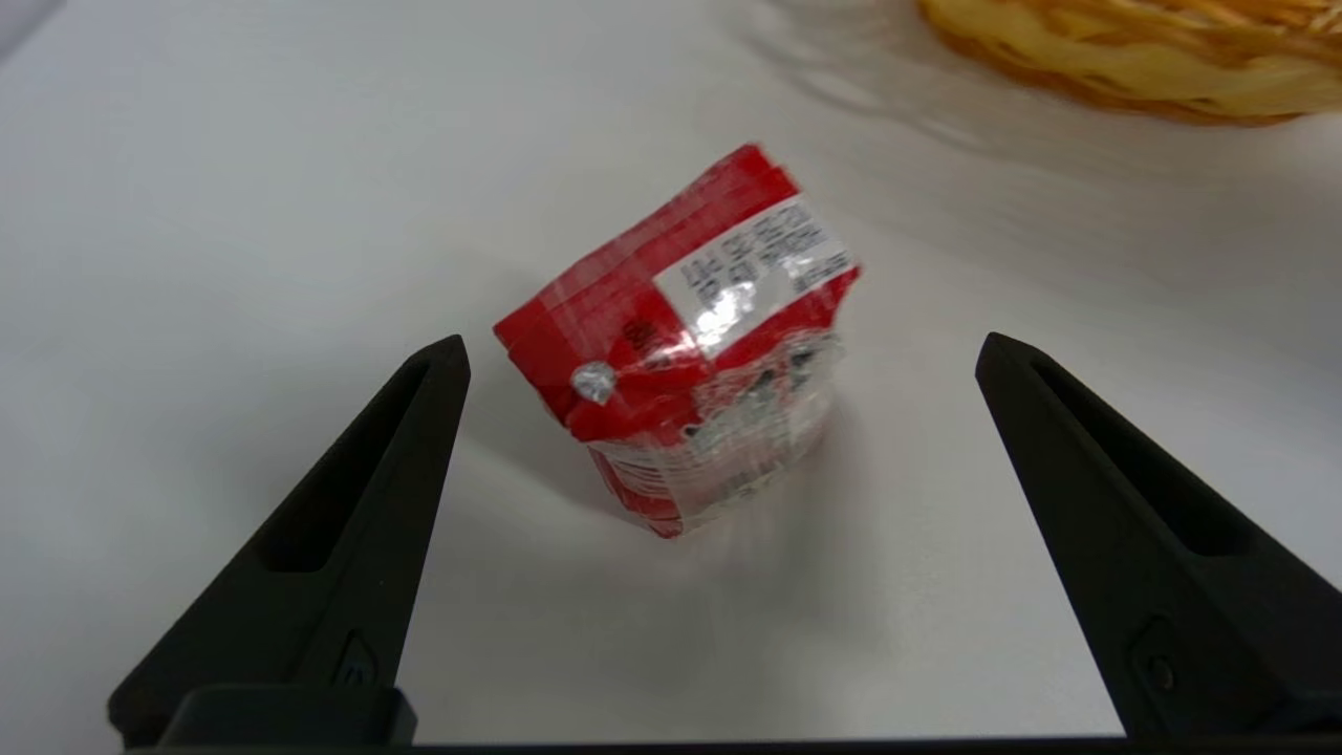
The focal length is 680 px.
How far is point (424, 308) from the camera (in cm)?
19.5
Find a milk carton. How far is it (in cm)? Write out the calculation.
Location: (687, 346)
Edge pixels: (579, 442), (840, 242)
Apparent span = sqrt((840 - 579)**2 + (442 - 242)**2) = 329 px
Real span ~ 4.6 cm
Distance = focal length * real span / apparent span = 680 * 4.6 / 329 = 9.5 cm
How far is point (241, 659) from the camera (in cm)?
6.4
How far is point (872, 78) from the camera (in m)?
0.204
